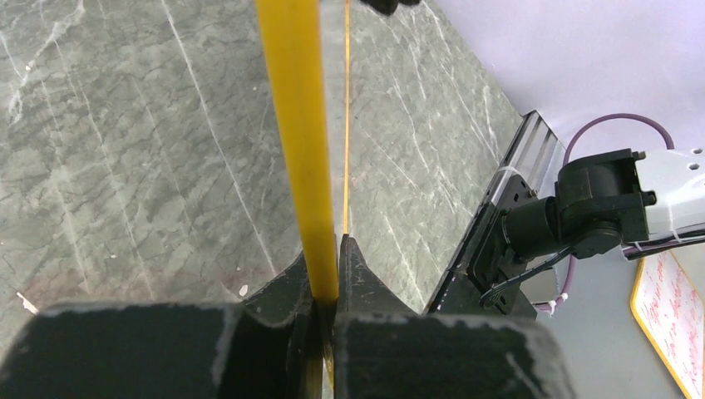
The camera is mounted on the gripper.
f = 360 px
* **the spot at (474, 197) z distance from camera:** 0.438m
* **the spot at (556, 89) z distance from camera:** 0.584m
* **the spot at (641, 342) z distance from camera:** 0.559m
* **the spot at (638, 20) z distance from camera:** 0.480m
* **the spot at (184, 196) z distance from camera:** 0.248m
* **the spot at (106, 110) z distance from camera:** 0.238m
